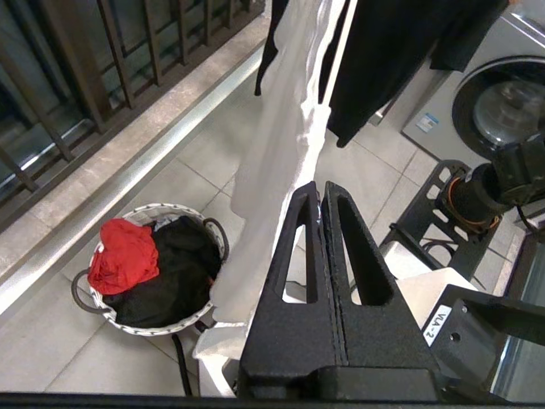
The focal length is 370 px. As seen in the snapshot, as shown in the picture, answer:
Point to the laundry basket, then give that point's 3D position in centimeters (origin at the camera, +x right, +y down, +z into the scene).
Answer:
[110, 314], at (-42.5, 29.1, 98.1)

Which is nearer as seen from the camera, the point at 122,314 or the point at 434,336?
the point at 434,336

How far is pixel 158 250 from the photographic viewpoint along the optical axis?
1.057 metres

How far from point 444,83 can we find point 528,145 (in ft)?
3.514

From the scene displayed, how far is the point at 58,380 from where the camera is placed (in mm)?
1200

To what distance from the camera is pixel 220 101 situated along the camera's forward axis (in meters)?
1.604

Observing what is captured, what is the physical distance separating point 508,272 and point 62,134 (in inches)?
71.07

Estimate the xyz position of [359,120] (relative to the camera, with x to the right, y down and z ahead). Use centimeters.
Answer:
(22.8, -22.1, 96.7)

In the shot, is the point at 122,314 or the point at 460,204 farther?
the point at 122,314

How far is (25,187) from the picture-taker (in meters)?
1.051

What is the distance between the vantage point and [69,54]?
2.822 ft

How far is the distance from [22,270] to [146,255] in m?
0.459

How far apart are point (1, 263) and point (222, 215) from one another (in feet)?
2.384

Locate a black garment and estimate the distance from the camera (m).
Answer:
(179,279), 1.048 m

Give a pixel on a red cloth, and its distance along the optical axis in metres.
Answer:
(124, 262), 0.994 metres

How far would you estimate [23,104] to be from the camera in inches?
36.42

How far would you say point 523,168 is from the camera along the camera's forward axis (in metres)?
0.483

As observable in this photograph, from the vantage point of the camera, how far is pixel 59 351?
4.051ft

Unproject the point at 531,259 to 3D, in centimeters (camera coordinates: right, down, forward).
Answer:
(112.0, 23.7, 154.0)

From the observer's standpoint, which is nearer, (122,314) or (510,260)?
(122,314)
